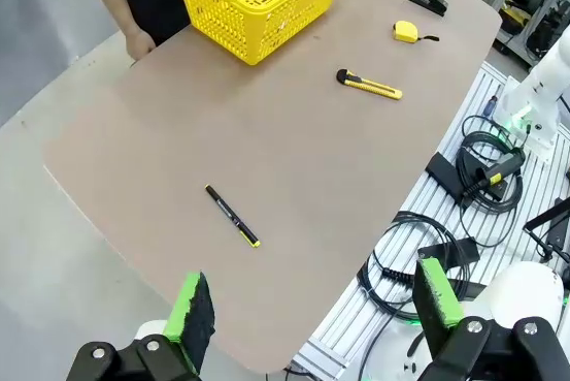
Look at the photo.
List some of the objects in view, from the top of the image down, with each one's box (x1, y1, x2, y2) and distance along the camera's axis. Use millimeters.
1. yellow tape measure: [393, 21, 439, 43], 843 mm
2. yellow utility knife: [336, 69, 402, 100], 764 mm

